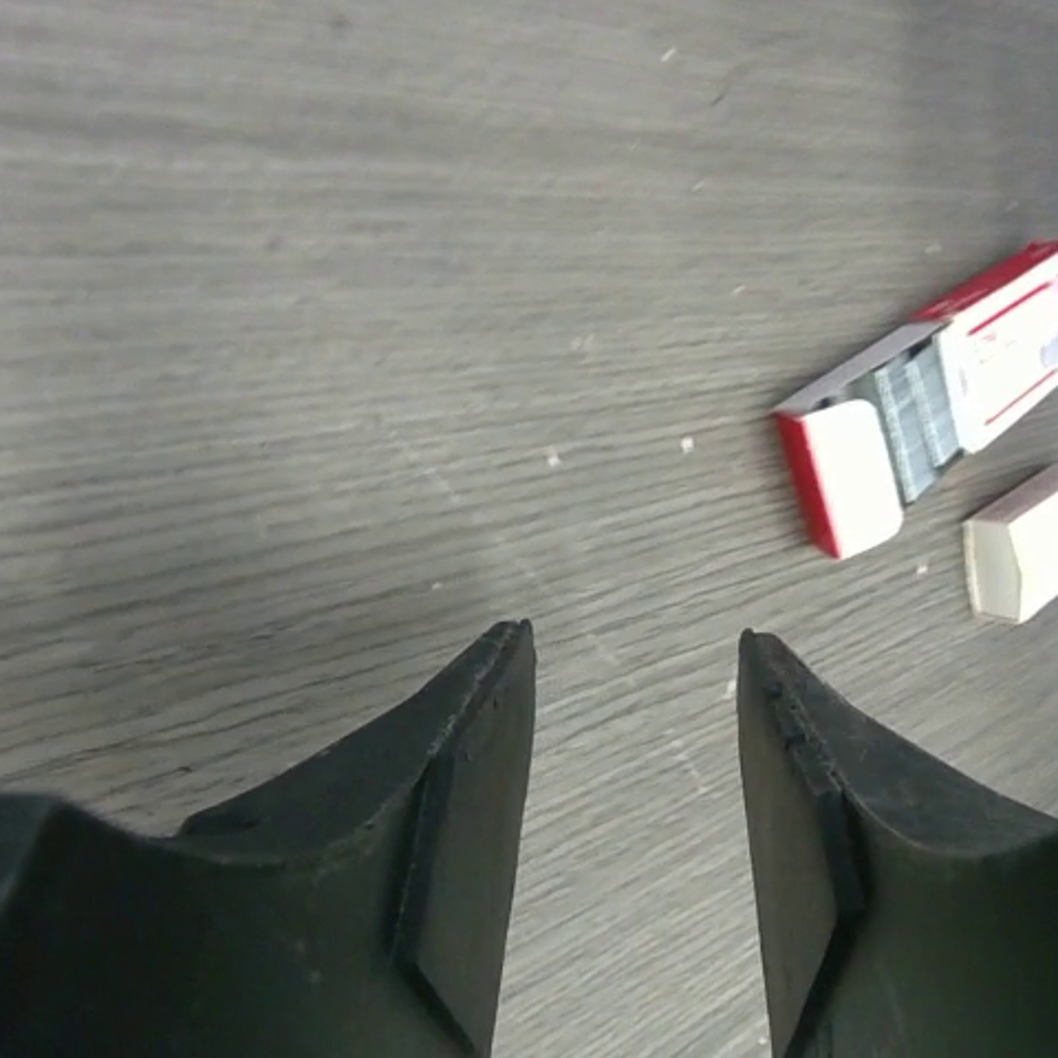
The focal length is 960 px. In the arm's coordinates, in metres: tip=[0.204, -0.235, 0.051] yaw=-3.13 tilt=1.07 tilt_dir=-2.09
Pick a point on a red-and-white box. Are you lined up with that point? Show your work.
Red-and-white box: pixel (924, 397)
Going straight down, the gripper lands at: (505, 630)
Gap right in the image: about 0.111 m
Gap up in the image: about 0.051 m
Image right, in the arm's axes = (cos(yaw), sin(yaw)) = (cos(-3.13), sin(-3.13)) = (-1.000, -0.012)
Image up, in the arm's axes = (-sin(yaw), cos(yaw)) = (0.012, -1.000)
Move = gap right * image right + gap up * image up = 0.111 * (-1.000, -0.012) + 0.051 * (0.012, -1.000) = (-0.110, -0.052) m
Goal = tip + move = (0.204, -0.235) + (-0.110, -0.052) = (0.094, -0.287) m
Distance to move = sqrt((-0.110)^2 + (-0.052)^2) = 0.122 m
Lined up (within 0.02 m)? 0.122 >= 0.02, so no
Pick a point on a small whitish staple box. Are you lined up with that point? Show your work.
Small whitish staple box: pixel (1041, 530)
Going straight down, the gripper lands at: (505, 630)
Gap right in the image: about 0.169 m
Gap up in the image: about 0.017 m
Image right, in the arm's axes = (cos(yaw), sin(yaw)) = (cos(-3.13), sin(-3.13)) = (-1.000, -0.012)
Image up, in the arm's axes = (-sin(yaw), cos(yaw)) = (0.012, -1.000)
Move = gap right * image right + gap up * image up = 0.169 * (-1.000, -0.012) + 0.017 * (0.012, -1.000) = (-0.169, -0.019) m
Goal = tip + move = (0.204, -0.235) + (-0.169, -0.019) = (0.035, -0.254) m
Distance to move = sqrt((-0.169)^2 + (-0.019)^2) = 0.170 m
Lined up (within 0.02 m)? 0.170 >= 0.02, so no
